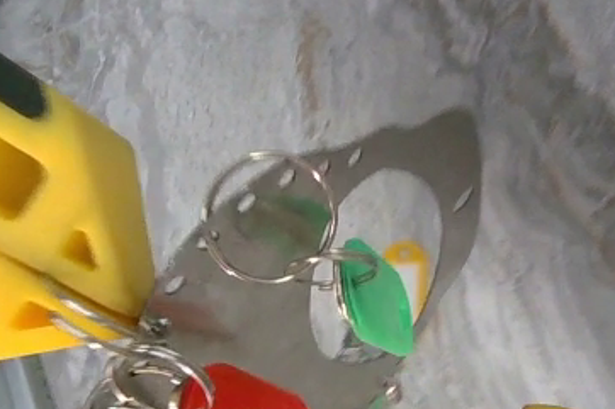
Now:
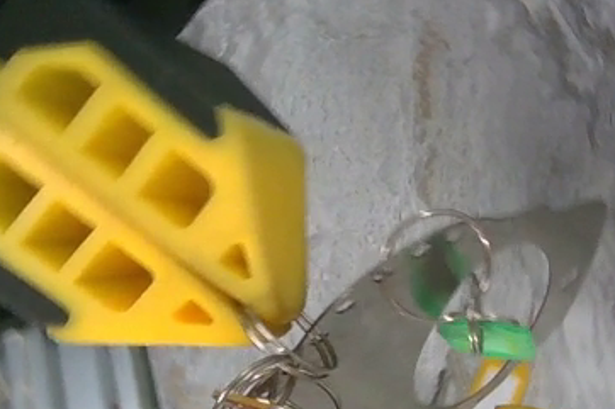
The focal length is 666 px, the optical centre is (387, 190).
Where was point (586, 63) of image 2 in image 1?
[469, 35]
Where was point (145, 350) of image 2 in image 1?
[47, 392]
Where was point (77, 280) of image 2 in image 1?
moved
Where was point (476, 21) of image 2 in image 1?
[356, 3]
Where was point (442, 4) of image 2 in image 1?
out of view
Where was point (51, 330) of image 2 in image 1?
moved
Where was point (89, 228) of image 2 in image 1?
moved
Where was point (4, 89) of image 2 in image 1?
out of view
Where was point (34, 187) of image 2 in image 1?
out of view
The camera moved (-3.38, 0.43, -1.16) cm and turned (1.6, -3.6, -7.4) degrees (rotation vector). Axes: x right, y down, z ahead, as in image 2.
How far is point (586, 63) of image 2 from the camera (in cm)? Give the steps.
Match in image 1: (469, 35)
Lens distortion: small
Corrected for the turn = (469, 35) rotated by (-1.6, 3.6, 7.4) degrees = (529, 67)
Parallax in x = 529 - 586 = -57 px
Pixels from centre = 529 - 387 = 142 px
Depth = (focal length * move right - pixels from centre * move ahead) / parallax = (666 * (-3.38) - 142 * (-1.16)) / (-57) = (-2251.08 - (-164.72)) / (-57) = -2086.36 / (-57) = 36.6 cm
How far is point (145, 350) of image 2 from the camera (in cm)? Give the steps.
Match in image 1: (47, 392)
Lens distortion: small
Corrected for the turn = (47, 392) rotated by (-1.6, 3.6, 7.4) degrees = (72, 364)
Parallax in x = 72 - 145 = -73 px
Pixels from centre = 72 - 387 = -315 px
Depth = (focal length * move right - pixels from centre * move ahead) / parallax = (666 * (-3.38) - (-315) * (-1.16)) / (-73) = (-2251.08 - 365.4) / (-73) = -2616.48 / (-73) = 35.8 cm
